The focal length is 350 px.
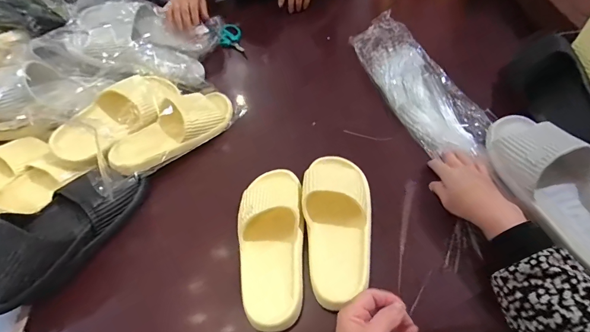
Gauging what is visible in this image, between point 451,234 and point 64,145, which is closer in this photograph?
point 451,234

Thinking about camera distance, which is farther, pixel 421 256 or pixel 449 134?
pixel 449 134

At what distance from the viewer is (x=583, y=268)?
41.0 cm

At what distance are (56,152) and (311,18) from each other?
725 mm

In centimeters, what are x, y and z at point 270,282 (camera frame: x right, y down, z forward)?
(-3.3, 16.4, 50.0)

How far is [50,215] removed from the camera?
1.913 feet

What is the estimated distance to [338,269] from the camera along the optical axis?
1.602 feet

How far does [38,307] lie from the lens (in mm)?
547

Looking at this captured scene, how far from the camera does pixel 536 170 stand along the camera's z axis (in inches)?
18.53

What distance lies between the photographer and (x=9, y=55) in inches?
28.65

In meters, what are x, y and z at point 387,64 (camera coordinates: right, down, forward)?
(0.193, -0.209, 0.721)

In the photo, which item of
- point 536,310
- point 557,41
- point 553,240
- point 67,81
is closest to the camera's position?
point 536,310

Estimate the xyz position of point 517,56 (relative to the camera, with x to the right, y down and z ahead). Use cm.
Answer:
(42.7, -21.0, 65.7)

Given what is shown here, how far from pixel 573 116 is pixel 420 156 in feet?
0.822

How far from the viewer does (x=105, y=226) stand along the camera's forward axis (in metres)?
0.597

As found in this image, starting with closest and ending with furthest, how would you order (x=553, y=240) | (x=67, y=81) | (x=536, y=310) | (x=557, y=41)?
(x=536, y=310), (x=553, y=240), (x=557, y=41), (x=67, y=81)

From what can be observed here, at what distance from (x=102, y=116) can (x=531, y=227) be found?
74.6cm

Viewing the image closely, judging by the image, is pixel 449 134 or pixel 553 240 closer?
pixel 553 240

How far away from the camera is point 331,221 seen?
0.536 m

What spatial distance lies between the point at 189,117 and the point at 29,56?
0.362 meters

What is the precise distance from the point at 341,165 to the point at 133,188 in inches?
14.34

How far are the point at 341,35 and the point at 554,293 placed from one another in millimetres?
899

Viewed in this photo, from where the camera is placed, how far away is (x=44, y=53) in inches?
29.37
